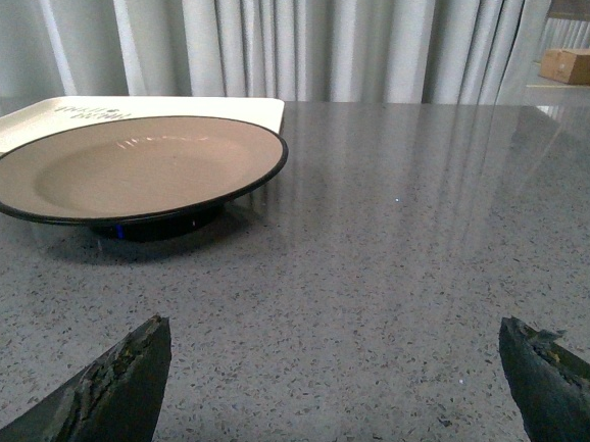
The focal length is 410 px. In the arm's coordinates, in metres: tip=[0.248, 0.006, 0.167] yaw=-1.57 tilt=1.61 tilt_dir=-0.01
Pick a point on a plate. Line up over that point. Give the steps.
Plate: at (134, 166)
Spot straight below the gripper: below the picture
Error right in the picture: about -0.159 m
Error up in the picture: about 0.293 m
Picture right, in the arm's axes = (cos(yaw), sin(yaw)) = (cos(-1.57), sin(-1.57)) = (0.001, -1.000)
Picture up, in the arm's axes = (-sin(yaw), cos(yaw)) = (1.000, 0.001)
Move = error right * picture right + error up * picture up = -0.159 * (0.001, -1.000) + 0.293 * (1.000, 0.001) = (0.293, 0.159) m
Goal = tip + move = (0.248, 0.006) + (0.293, 0.159) = (0.541, 0.165) m
Length of the move = sqrt(0.293^2 + 0.159^2) = 0.333 m
Lined up before moving (within 0.02 m)? 0.333 >= 0.02, so no
